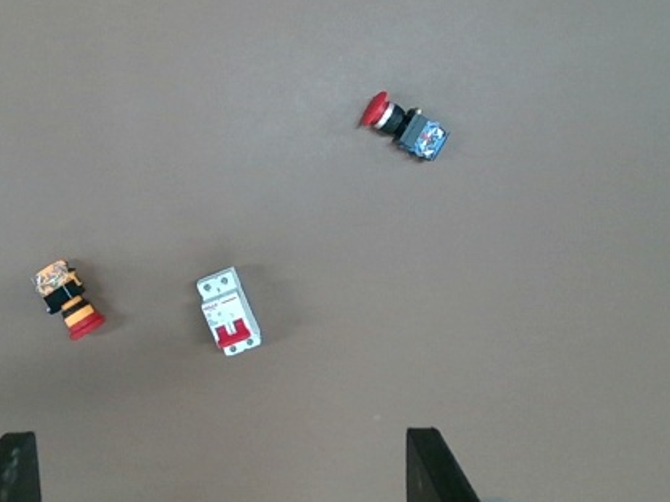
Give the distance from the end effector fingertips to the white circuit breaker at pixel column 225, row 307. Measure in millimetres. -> 410
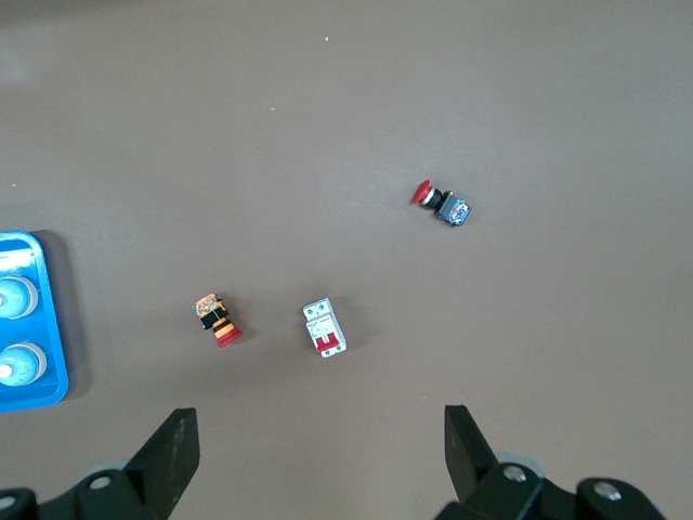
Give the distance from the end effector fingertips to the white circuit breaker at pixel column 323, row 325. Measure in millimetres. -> 410
